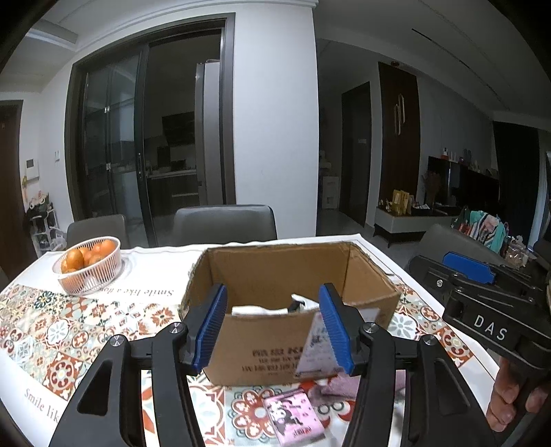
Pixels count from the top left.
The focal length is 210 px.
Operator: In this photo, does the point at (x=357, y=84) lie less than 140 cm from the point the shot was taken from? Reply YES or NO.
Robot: NO.
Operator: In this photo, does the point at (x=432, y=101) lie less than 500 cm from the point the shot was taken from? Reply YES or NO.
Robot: YES.
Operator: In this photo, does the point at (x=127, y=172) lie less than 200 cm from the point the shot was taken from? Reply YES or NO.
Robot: YES.
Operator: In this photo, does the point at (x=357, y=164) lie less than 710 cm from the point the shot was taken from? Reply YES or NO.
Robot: YES.
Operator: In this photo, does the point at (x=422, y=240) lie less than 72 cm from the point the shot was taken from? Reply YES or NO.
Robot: YES.
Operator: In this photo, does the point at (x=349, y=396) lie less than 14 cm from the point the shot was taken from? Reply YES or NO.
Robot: NO.
